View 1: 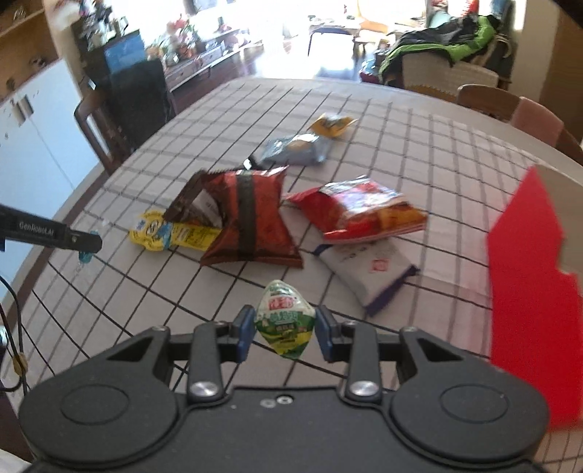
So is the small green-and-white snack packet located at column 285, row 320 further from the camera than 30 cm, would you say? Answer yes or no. No
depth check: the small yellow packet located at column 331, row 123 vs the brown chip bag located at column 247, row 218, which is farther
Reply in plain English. The farther one is the small yellow packet.
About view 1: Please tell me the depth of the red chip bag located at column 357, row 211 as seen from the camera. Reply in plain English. Around 20.9 cm.
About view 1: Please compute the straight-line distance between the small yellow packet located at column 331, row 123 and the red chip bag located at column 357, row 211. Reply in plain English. About 19.3 cm, straight-line.
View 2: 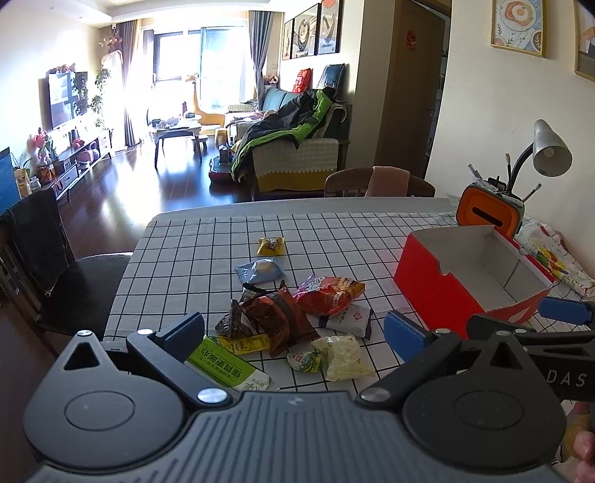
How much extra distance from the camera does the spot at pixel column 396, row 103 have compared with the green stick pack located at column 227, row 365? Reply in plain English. By about 185.8 cm.
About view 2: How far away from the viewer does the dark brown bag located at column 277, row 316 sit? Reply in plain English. It's 36.2 cm away.
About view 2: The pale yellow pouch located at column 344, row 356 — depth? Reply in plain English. Its depth is about 32.5 cm.
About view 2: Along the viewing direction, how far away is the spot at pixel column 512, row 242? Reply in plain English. Depth: 47.4 cm.
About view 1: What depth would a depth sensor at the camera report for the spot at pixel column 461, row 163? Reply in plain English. Somewhere near 31.3 cm.
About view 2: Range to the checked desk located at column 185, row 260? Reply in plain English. Depth: 52.5 cm.
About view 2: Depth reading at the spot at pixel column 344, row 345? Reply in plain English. Looks like 33.7 cm.
